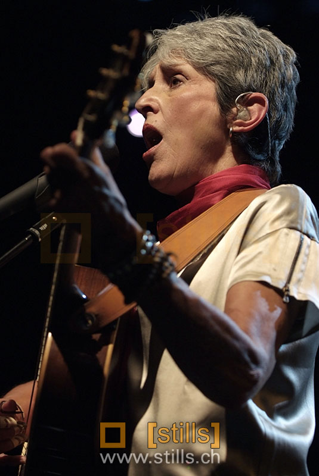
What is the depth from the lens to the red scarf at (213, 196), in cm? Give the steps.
Edges: (156, 228), (265, 174)
Real size across the line of sight: about 15.6 cm
Apparent size = sqrt((265 - 156)^2 + (228 - 174)^2) = 122 px
Focal length: about 2100 px
Depth = focal length * real size / apparent size = 2100 * 15.6 / 122 = 268.5 cm
